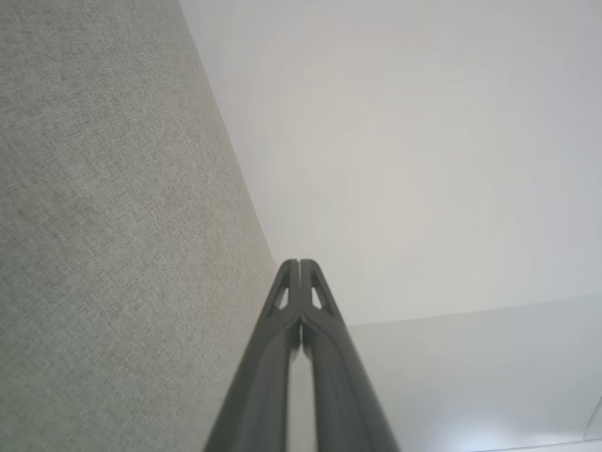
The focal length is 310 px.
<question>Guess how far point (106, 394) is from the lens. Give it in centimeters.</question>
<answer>Approximately 15.7 centimeters.</answer>
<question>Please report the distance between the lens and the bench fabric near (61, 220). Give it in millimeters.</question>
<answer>Roughly 147 millimeters from the viewpoint.</answer>
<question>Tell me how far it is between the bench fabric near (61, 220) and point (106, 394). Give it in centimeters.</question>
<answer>About 9.2 centimeters apart.</answer>
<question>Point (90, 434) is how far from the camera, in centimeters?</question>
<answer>Close to 14.7 centimeters.</answer>
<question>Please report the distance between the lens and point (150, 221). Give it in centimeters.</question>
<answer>Somewhere near 20.4 centimeters.</answer>
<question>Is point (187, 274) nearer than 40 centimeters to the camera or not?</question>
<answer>Yes.</answer>
